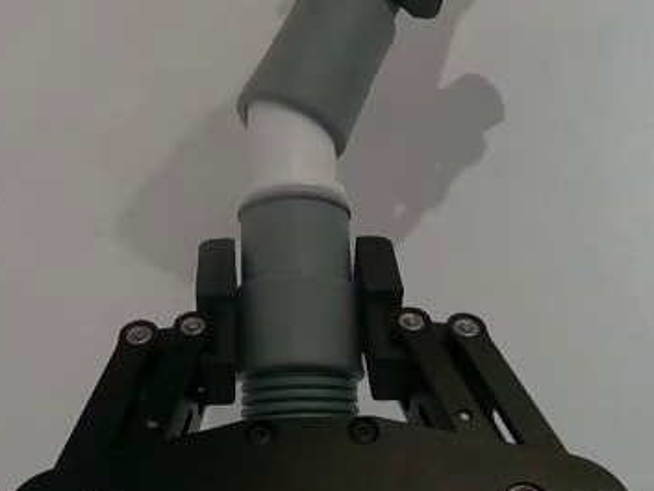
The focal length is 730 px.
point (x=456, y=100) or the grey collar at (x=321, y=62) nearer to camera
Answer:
The grey collar at (x=321, y=62).
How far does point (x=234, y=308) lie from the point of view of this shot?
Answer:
About 15.2 centimetres.
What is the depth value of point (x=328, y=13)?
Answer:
About 16.0 centimetres.
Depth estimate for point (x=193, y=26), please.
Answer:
About 32.4 centimetres.
